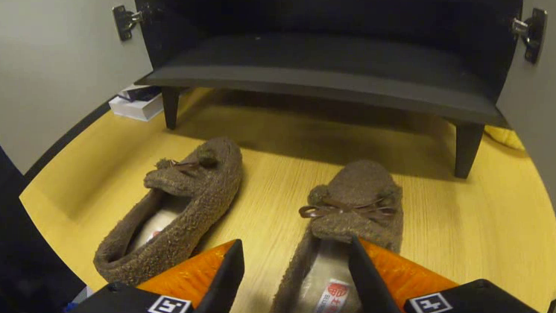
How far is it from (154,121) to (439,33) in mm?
585

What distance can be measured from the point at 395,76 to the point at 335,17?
0.832 ft

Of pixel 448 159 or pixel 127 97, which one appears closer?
pixel 448 159

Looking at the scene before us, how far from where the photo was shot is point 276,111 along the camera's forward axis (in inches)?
15.87

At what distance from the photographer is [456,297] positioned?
5.7 centimetres

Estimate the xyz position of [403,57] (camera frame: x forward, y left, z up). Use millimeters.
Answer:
(277, -175, 157)

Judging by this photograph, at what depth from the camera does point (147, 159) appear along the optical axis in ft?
1.110

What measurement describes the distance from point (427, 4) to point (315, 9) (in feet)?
0.730

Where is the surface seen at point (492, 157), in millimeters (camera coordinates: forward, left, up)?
(276, -350, -8)

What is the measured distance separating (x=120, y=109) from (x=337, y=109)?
18.30 inches

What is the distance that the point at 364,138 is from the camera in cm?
33.3

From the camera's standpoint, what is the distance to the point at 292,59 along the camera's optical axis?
279mm

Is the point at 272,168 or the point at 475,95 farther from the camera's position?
the point at 272,168

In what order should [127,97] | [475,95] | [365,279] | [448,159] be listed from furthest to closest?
1. [127,97]
2. [448,159]
3. [475,95]
4. [365,279]

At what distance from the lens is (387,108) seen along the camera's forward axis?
39.0 centimetres

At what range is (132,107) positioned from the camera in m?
0.419

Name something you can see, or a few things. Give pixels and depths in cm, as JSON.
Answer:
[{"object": "wooden floor", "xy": [487, 221], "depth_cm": 19.8}]

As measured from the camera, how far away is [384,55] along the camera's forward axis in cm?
28.3
